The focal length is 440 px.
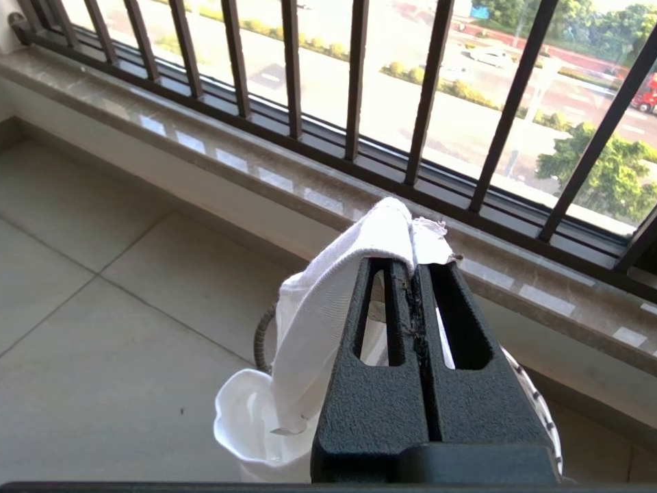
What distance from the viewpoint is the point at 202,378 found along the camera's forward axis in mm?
886

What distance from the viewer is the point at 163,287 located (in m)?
1.026

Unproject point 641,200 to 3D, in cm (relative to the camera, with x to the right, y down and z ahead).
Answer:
(49.2, -7.2, 65.0)

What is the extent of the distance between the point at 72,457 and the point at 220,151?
2.021 ft

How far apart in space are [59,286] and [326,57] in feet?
2.522

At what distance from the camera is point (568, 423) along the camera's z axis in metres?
0.800

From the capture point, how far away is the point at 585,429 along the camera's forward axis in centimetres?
78.8

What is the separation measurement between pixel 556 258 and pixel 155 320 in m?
0.801

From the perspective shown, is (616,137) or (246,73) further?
(246,73)

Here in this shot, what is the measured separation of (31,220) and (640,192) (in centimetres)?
132.9

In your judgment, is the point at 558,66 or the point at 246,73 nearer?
the point at 558,66

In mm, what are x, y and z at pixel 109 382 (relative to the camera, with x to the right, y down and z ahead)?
(-422, 263, 887)

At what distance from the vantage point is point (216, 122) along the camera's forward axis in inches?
38.35

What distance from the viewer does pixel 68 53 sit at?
1.050m

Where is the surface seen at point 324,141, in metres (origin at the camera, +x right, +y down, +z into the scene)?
(-0.007, -0.201, 0.851)

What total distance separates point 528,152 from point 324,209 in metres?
0.368

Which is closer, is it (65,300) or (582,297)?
(582,297)

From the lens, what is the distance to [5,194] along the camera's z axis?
1218 mm

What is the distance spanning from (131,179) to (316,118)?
58.3cm

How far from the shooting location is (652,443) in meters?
0.737

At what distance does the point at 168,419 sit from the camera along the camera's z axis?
83.8 cm
